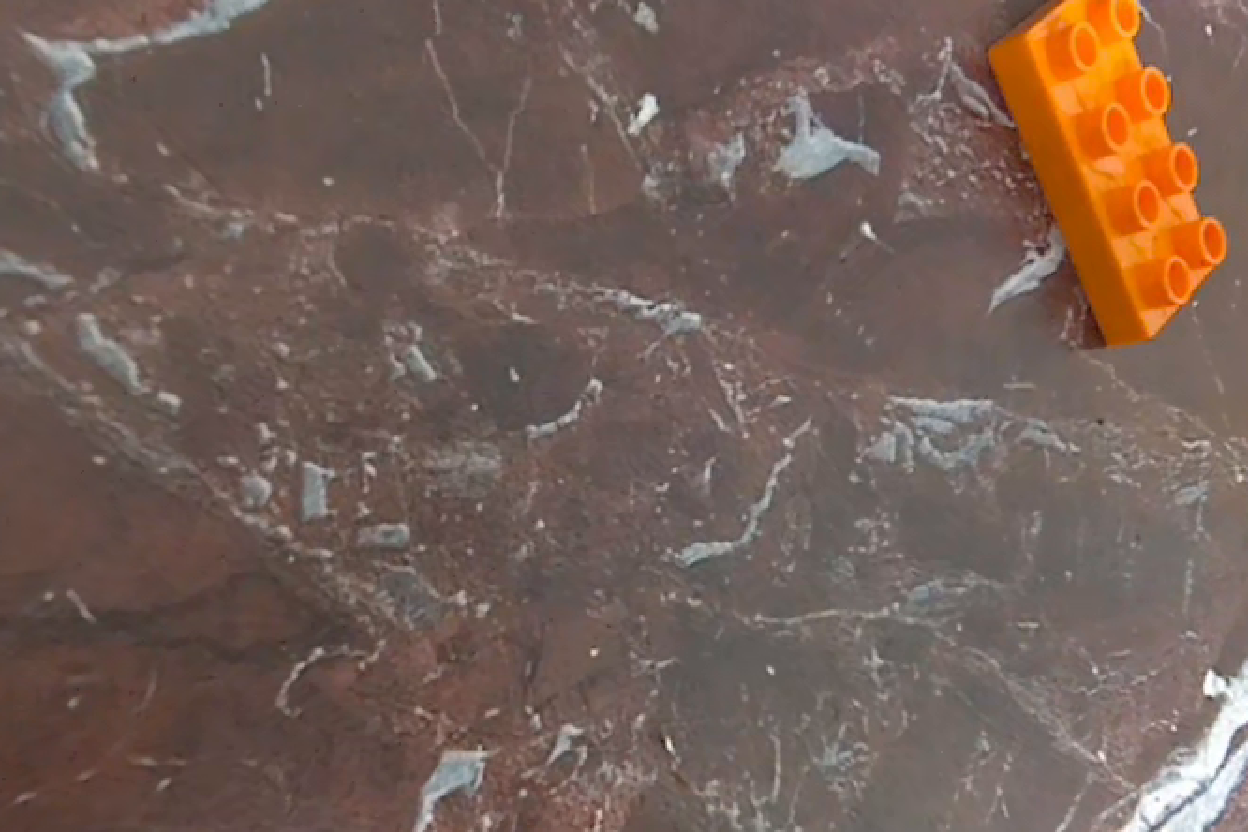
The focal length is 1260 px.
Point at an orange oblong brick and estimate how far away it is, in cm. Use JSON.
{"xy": [1089, 100], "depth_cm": 25.0}
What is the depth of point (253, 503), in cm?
16.5
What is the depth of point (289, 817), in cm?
16.5
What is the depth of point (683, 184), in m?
0.207
